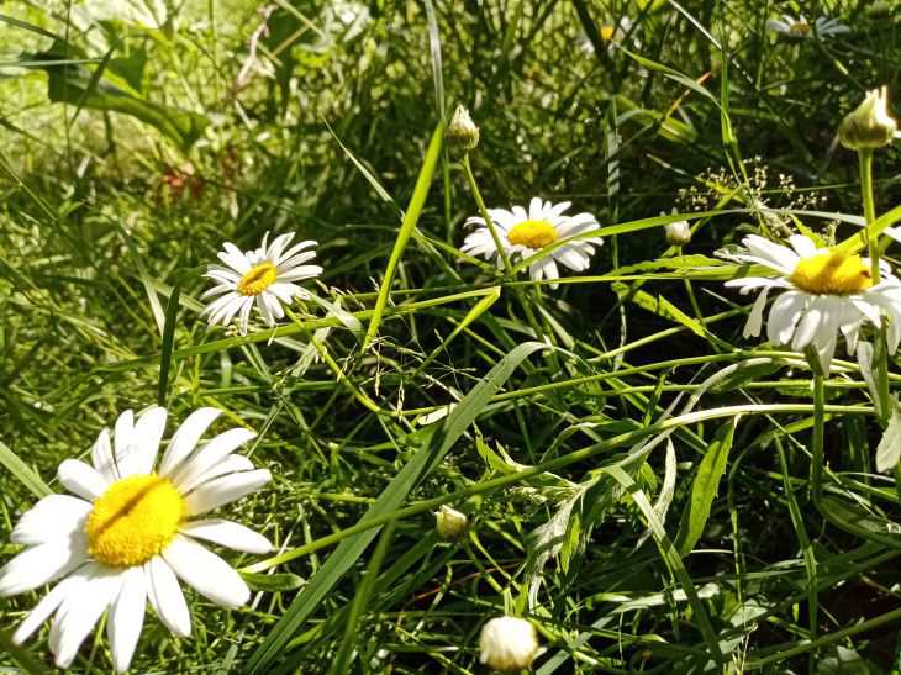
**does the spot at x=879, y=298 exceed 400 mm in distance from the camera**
no

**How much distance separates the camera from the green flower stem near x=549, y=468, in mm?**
298 mm

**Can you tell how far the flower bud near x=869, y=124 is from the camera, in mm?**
288 mm

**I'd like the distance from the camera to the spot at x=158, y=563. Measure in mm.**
291 mm

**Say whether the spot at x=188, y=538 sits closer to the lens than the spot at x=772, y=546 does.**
yes

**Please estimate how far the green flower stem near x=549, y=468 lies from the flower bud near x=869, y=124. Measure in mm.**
97 mm

